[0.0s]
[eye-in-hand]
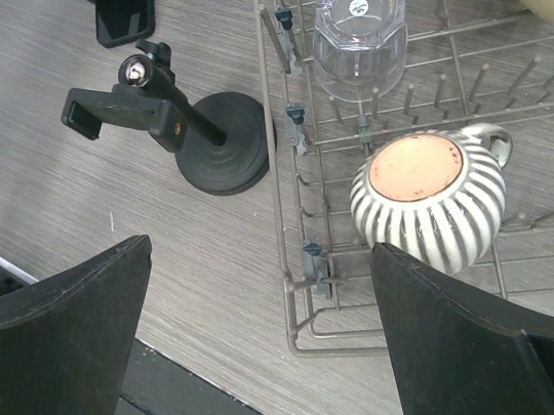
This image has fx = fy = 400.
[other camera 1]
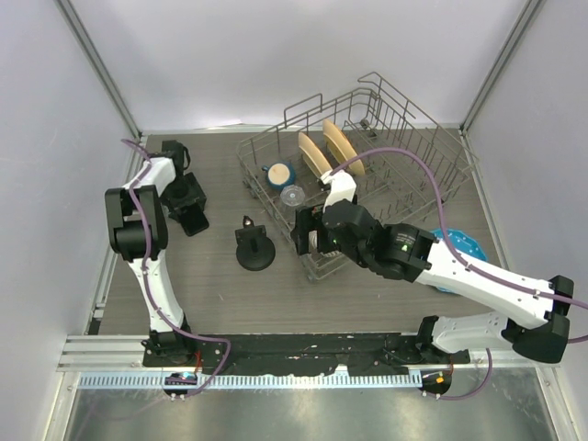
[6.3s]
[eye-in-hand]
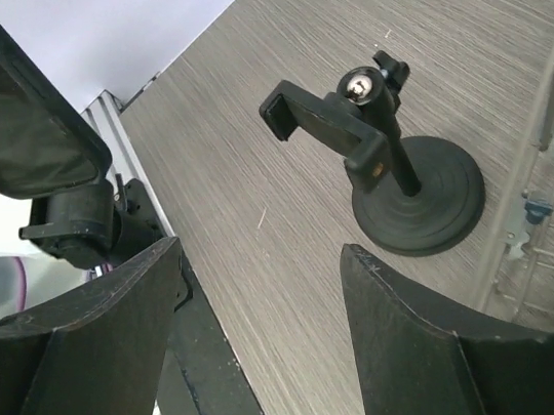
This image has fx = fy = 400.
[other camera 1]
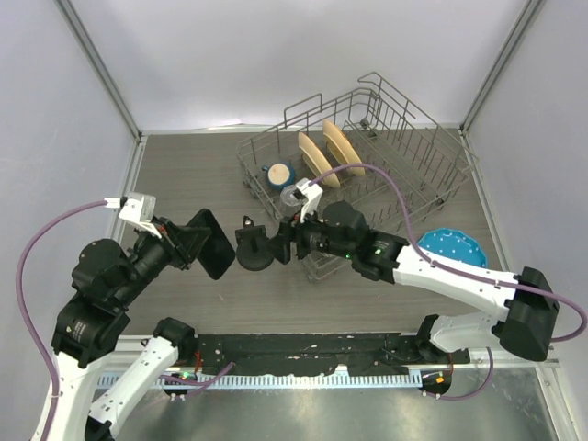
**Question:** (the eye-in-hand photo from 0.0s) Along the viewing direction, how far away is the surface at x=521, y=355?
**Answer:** 63 mm

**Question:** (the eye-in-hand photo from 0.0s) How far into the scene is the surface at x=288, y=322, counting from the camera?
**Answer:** 235 mm

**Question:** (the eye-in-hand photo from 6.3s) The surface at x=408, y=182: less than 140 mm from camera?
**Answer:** no

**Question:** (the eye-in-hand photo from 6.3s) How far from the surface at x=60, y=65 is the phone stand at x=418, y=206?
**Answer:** 559 mm

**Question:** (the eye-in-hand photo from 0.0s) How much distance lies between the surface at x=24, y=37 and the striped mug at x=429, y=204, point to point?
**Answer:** 552 mm

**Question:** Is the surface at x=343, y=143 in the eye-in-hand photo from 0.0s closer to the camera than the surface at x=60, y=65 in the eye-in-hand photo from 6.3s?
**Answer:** yes

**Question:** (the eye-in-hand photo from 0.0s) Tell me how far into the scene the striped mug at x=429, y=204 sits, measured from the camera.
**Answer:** 245 mm

